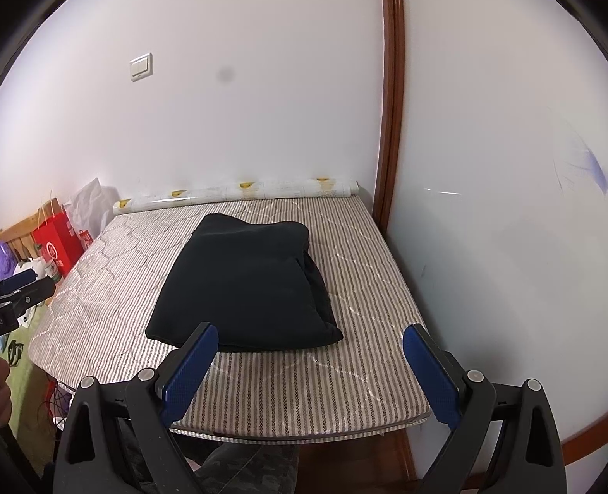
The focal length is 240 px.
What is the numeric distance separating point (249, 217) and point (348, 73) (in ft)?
1.686

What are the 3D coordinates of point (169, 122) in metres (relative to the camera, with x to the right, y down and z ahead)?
(-0.434, -0.404, 0.606)

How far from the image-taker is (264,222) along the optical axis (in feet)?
1.995

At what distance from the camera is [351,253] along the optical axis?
50.6 centimetres

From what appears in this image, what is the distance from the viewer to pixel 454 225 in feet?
1.374

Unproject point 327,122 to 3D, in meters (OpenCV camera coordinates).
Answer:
(0.068, -0.373, 0.645)

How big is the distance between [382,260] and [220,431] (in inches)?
16.99

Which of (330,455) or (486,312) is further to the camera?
(330,455)

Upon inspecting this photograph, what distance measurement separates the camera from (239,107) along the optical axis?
0.608 meters

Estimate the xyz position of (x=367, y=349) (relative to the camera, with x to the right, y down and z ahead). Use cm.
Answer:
(9.3, 14.9, 31.7)

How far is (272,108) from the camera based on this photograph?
0.616 m

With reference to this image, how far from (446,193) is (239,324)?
1.540ft

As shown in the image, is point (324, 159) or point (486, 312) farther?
point (324, 159)

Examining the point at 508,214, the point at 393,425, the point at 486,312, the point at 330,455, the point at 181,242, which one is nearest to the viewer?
the point at 393,425

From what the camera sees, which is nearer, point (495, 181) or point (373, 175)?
point (495, 181)

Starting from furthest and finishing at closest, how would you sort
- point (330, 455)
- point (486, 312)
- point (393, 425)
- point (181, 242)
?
point (330, 455) > point (181, 242) > point (486, 312) > point (393, 425)

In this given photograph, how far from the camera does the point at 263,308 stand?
1.051ft

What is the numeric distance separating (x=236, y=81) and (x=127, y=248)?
56.1cm

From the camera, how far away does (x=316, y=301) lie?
1.147ft

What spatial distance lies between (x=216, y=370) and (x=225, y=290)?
0.403ft

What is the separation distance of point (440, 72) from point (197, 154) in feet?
2.369

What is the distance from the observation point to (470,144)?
337 mm

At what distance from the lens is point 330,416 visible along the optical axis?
23.7cm
